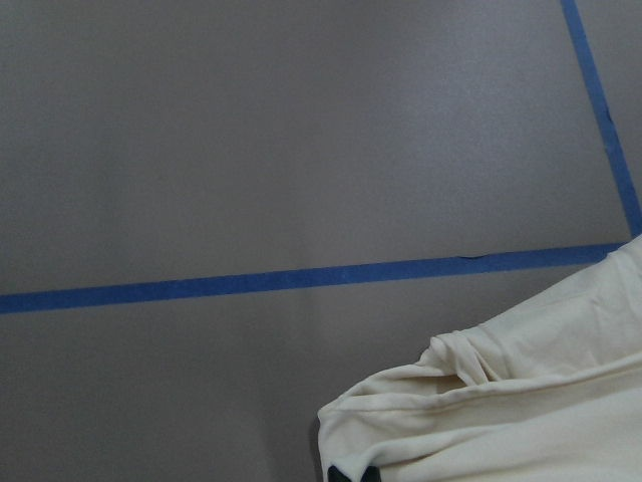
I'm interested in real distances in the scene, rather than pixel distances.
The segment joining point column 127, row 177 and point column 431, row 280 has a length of 7.1in.
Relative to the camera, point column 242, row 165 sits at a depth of 10.6in.
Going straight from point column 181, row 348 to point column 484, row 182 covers 7.5in.
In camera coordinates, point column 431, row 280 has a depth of 9.9in.
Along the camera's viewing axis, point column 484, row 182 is 10.5in out.
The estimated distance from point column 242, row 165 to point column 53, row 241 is 4.4in.
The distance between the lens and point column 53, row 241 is 10.1in.
